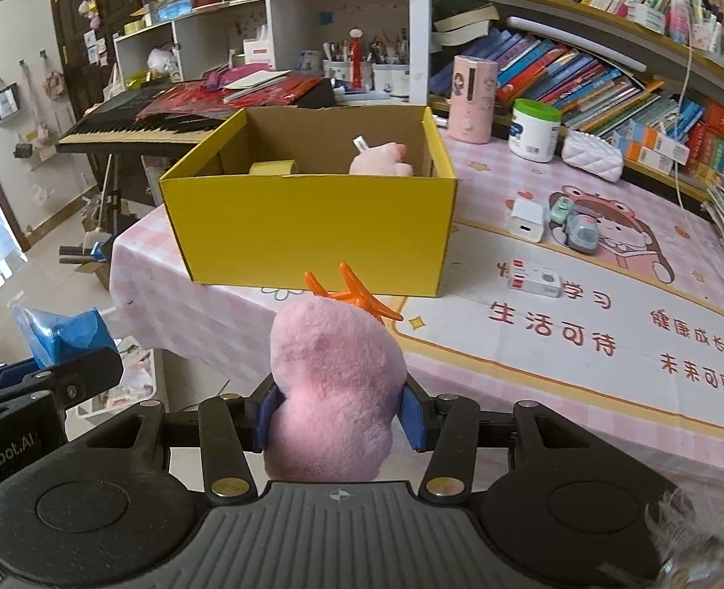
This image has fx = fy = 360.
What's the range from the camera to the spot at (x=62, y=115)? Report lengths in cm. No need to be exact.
160

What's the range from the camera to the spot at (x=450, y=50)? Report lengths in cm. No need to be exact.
66

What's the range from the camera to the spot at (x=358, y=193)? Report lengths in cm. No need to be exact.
26

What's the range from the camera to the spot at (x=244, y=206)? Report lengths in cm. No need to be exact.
28

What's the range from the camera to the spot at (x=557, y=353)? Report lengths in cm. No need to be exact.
29

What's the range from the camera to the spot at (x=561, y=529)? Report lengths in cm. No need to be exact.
4

